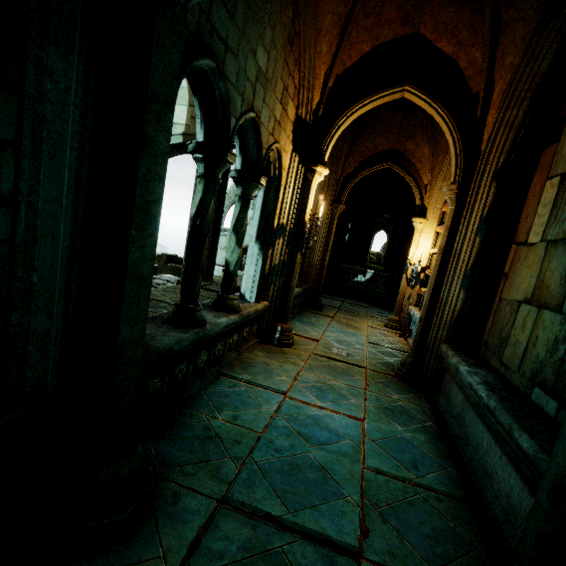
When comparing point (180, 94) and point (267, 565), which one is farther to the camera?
point (180, 94)

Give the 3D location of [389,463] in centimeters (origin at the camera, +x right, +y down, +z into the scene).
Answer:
(102, 172, 294)

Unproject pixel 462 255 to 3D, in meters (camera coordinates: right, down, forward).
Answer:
(2.71, -0.41, 4.77)

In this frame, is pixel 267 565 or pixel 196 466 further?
pixel 196 466

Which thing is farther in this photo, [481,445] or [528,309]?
[528,309]

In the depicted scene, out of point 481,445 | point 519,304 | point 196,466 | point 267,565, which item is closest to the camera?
point 267,565

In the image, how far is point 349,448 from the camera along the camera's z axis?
10.4 feet

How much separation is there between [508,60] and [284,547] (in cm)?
586

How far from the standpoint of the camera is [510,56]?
4.13 metres

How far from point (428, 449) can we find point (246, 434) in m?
1.96

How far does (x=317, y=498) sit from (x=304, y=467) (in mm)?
337

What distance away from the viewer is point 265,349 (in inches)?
216

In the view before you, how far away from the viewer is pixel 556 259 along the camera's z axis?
3.25 meters

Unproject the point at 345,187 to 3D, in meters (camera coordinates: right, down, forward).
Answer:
(1.82, -2.75, 9.31)

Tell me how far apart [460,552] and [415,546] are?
333 millimetres

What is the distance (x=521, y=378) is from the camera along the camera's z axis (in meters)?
3.31

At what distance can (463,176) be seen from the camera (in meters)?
4.86

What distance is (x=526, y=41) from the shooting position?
3890 mm

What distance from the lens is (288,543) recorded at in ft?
6.58

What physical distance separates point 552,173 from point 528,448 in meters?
3.32

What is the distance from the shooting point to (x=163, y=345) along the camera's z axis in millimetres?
2768

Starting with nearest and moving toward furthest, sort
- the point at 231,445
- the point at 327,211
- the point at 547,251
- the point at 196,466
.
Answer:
the point at 196,466 < the point at 231,445 < the point at 547,251 < the point at 327,211

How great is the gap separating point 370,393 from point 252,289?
2.42 m
